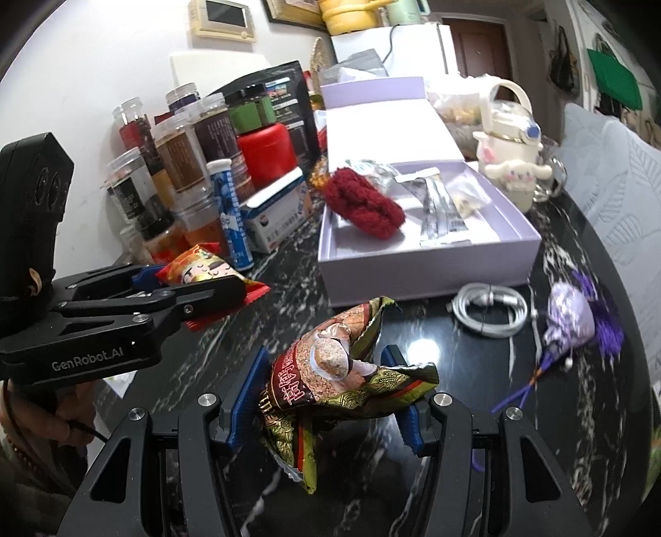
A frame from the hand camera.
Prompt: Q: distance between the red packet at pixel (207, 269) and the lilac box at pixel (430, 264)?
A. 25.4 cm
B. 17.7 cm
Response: B

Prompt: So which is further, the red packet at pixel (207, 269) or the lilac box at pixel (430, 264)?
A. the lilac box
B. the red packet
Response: A

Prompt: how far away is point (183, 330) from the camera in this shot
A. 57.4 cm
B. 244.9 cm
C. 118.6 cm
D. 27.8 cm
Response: D

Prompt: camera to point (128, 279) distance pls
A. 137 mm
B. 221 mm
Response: A

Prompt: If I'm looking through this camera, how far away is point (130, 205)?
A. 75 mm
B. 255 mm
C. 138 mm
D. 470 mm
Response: B

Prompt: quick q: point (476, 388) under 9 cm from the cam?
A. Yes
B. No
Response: B

